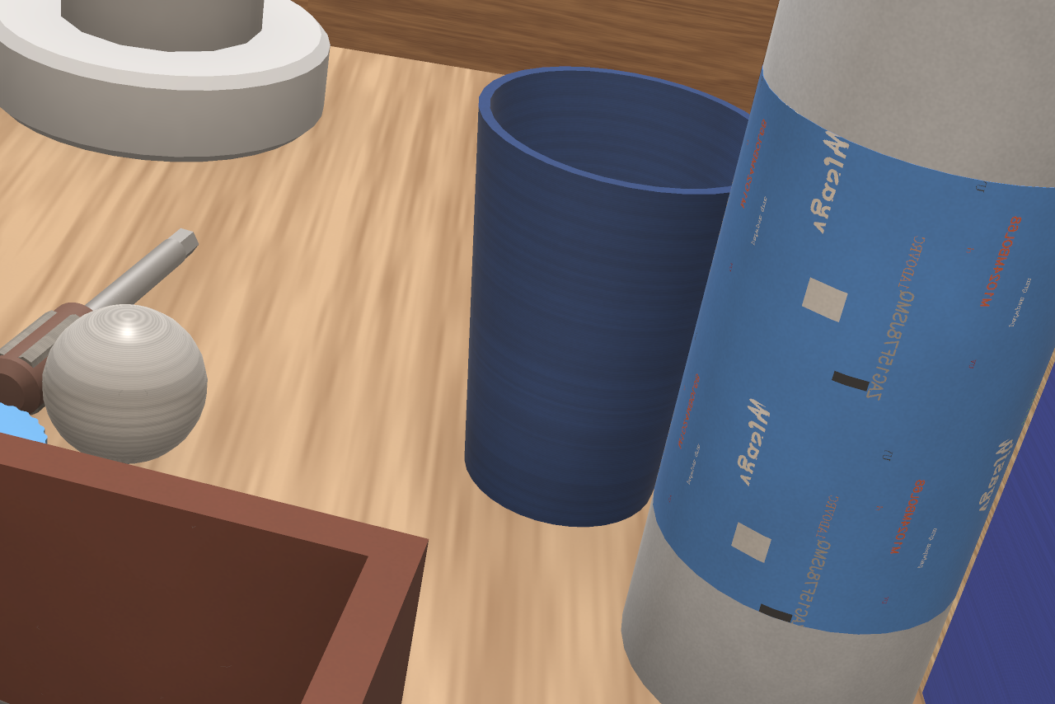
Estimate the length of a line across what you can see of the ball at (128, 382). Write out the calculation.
Actual size ≈ 4.2 cm
Opposite edges: (46, 362), (204, 402)
Size in the image = √((204 − 46)² + (402 − 362)²) = 163 px
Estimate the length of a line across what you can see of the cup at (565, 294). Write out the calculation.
Actual size ≈ 12.6 cm
Opposite edges: (511, 509), (623, 72)
Size in the image = √((623 − 511)² + (509 − 72)²) = 451 px
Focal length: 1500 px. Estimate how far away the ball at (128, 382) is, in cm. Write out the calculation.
Depth = focal length × actual size / size in the image = 1500 × 4.2 / 163 = 38.7 cm
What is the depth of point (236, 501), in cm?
28.2
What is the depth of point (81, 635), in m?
0.297
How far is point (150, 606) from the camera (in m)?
0.290
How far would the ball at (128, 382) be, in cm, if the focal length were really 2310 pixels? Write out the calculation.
Depth = focal length × actual size / size in the image = 2310 × 4.2 / 163 = 59.5 cm
